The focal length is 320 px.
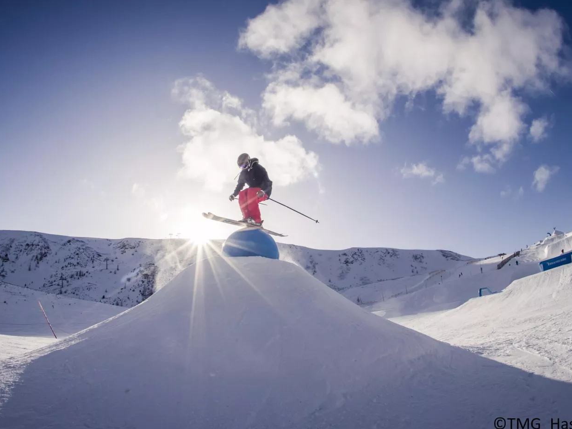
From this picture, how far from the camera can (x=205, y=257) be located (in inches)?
334

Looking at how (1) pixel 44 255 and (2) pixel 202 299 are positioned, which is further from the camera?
(1) pixel 44 255

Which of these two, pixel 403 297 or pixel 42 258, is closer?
pixel 403 297

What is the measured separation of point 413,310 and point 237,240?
2208 centimetres

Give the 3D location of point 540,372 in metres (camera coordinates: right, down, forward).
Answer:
(4.19, 2.63, 5.77)

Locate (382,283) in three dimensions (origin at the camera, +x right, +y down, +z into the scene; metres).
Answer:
(14.56, 10.87, 51.22)

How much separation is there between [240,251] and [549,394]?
21.2 ft

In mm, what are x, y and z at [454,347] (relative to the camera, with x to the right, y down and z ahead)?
(3548, 2848, 7229)

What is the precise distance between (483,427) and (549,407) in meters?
1.09

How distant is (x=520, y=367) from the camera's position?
609 centimetres

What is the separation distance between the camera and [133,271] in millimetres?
63631

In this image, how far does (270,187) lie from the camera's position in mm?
9781

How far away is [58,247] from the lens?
70348 millimetres

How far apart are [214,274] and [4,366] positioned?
4154 mm

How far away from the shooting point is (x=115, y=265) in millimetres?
65456

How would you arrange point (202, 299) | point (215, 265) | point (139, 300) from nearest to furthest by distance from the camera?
point (202, 299) < point (215, 265) < point (139, 300)

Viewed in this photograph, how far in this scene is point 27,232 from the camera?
74377 mm

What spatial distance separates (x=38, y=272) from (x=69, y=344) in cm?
7436

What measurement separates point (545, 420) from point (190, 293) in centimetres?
610

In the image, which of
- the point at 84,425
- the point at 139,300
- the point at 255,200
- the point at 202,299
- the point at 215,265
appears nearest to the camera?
the point at 84,425

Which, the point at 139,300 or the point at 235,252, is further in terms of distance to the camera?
the point at 139,300

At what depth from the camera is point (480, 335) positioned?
1033 centimetres

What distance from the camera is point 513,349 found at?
7.32 meters
